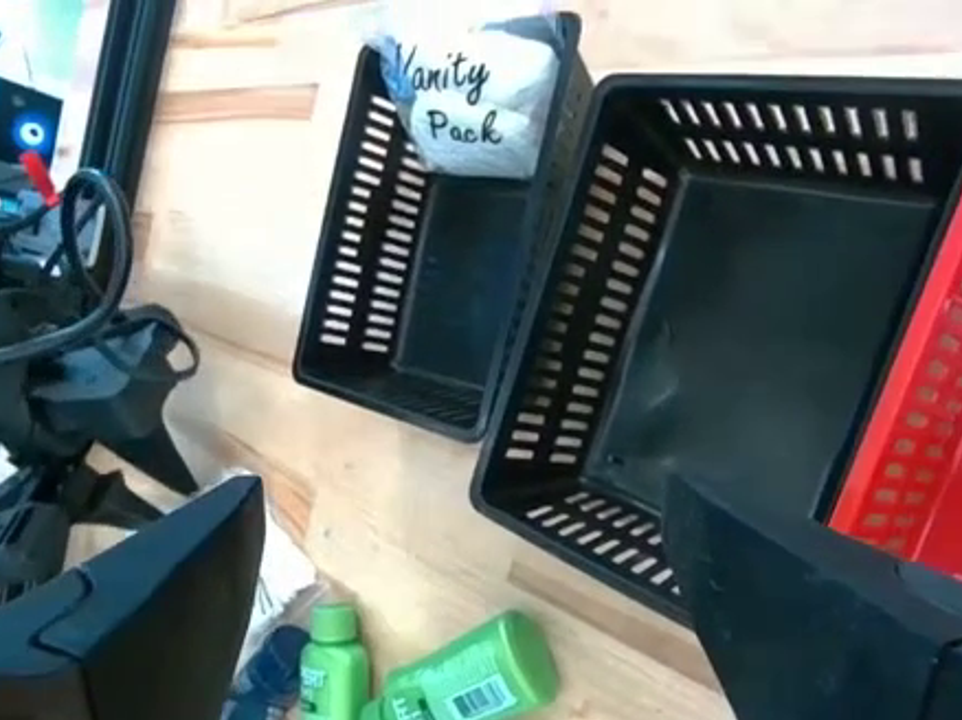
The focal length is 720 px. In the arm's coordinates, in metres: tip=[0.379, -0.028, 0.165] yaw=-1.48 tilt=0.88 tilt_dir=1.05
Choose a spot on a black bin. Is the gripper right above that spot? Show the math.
Black bin: pixel (769, 185)
Where the gripper would land: (819, 487)
Gap right in the image ≈ -0.010 m
Gap up in the image ≈ 0.103 m
Image right, in the arm's axes = (cos(yaw), sin(yaw)) = (cos(-1.48), sin(-1.48)) = (0.091, -0.996)
Image up, in the arm's axes = (-sin(yaw), cos(yaw)) = (0.996, 0.091)
Move = gap right × image right + gap up × image up = -0.010 × (0.091, -0.996) + 0.103 × (0.996, 0.091) = (0.102, 0.019) m
Target = tip + move = (0.379, -0.028) + (0.102, 0.019) = (0.481, -0.009) m
Distance to move = √(0.102² + 0.019²) = 0.104 m
Lined up (within 0.02 m)? 0.104 ≥ 0.02, so no
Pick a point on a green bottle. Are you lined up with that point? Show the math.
Green bottle: pixel (486, 679)
Where the gripper would land: (819, 487)
Gap right in the image ≈ -0.113 m
Gap up in the image ≈ -0.076 m
Image right, in the arm's axes = (cos(yaw), sin(yaw)) = (cos(-1.48), sin(-1.48)) = (0.091, -0.996)
Image up, in the arm's axes = (-sin(yaw), cos(yaw)) = (0.996, 0.091)
Move = gap right × image right + gap up × image up = -0.113 × (0.091, -0.996) + (-0.076) × (0.996, 0.091) = (-0.086, 0.106) m
Target = tip + move = (0.379, -0.028) + (-0.086, 0.106) = (0.293, 0.078) m
Distance to move = √((-0.086)² + 0.106²) = 0.136 m
Lined up (within 0.02 m)? 0.136 ≥ 0.02, so no
